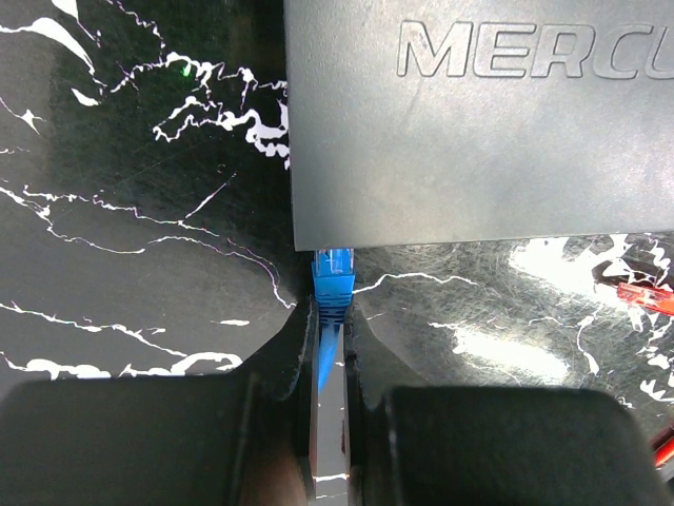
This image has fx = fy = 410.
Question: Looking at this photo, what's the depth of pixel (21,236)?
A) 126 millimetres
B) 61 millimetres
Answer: A) 126 millimetres

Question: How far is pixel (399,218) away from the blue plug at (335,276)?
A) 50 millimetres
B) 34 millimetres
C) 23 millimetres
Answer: B) 34 millimetres

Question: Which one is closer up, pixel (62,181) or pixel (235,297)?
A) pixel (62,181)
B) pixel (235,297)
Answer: A) pixel (62,181)

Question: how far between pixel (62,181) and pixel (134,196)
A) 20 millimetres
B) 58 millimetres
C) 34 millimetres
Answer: A) 20 millimetres

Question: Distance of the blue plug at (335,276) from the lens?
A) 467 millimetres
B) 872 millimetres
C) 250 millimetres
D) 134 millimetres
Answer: D) 134 millimetres

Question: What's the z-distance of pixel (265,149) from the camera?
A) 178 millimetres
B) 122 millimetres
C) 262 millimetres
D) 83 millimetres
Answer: B) 122 millimetres

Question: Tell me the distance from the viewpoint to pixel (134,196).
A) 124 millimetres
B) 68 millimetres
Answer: A) 124 millimetres

